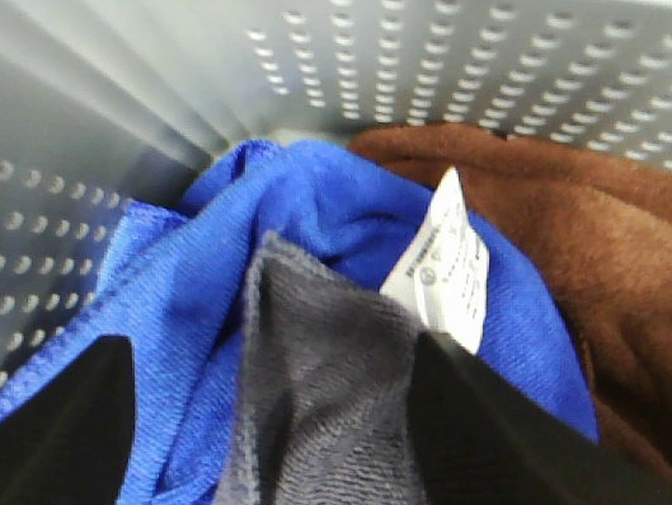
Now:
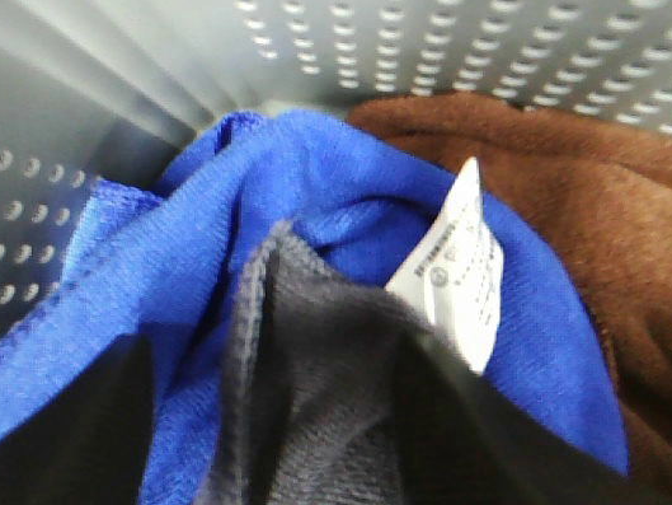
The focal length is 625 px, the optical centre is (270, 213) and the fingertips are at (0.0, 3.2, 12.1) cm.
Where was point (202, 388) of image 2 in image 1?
[225, 382]
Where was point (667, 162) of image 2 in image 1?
[633, 184]
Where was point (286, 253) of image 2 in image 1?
[288, 261]
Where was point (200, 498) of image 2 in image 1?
[223, 477]
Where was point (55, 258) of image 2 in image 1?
[92, 270]
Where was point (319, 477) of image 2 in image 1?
[328, 461]
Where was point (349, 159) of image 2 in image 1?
[352, 182]
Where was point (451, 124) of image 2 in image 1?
[442, 150]
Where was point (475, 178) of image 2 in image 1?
[456, 187]
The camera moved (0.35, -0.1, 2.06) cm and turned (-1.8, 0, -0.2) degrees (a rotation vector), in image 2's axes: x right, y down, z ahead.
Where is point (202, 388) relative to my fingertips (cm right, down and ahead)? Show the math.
Match in image 1: (225, 382)
Lens distortion: small
Without the rotation = (225, 382) rotated by (1.8, 0, 0.2) degrees = (225, 361)
Disparity in y = 361 - 388 = -27 px
Pixels from centre = 361 - 213 = 148 px
Depth = (focal length * move down - pixels from centre * move ahead) / disparity = (625 * (-0.1) - 148 * 2.06) / (-27) = (-62.5 - 304.88) / (-27) = -367.38 / (-27) = 13.6 cm
Right of the camera = (x - centre x) * depth / focal length = (202 - 270) * 13.6 / 625 = -1.5 cm
Down from the camera = (y - centre y) * depth / focal length = (388 - 213) * 13.6 / 625 = 3.8 cm
Offset = (right, down, depth) - fingertips = (-1.5, 3.8, 13.6) - (0.0, 3.2, 12.1) = (-1.5, 0.6, 1.5) cm
Between the fingers? maybe
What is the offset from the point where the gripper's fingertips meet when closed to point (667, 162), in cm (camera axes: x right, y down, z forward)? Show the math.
Match in image 1: (633, 184)
Lens distortion: small
Without the rotation = (633, 184) rotated by (1.8, 0, 0.2) degrees = (634, 166)
Disparity in x = 634 - 667 = -33 px
Pixels from centre = 634 - 270 = 364 px
Depth = (focal length * move right - pixels from centre * move ahead) / disparity = (625 * 0.35 - 364 * 2.06) / (-33) = (218.75 - 749.84) / (-33) = -531.09 / (-33) = 16.1 cm
Right of the camera = (x - centre x) * depth / focal length = (667 - 270) * 16.1 / 625 = 10.2 cm
Down from the camera = (y - centre y) * depth / focal length = (162 - 213) * 16.1 / 625 = -1.3 cm
Offset = (right, down, depth) - fingertips = (10.2, -1.3, 16.1) - (0.0, 3.2, 12.1) = (10.2, -4.5, 4.0) cm
Between the fingers? no
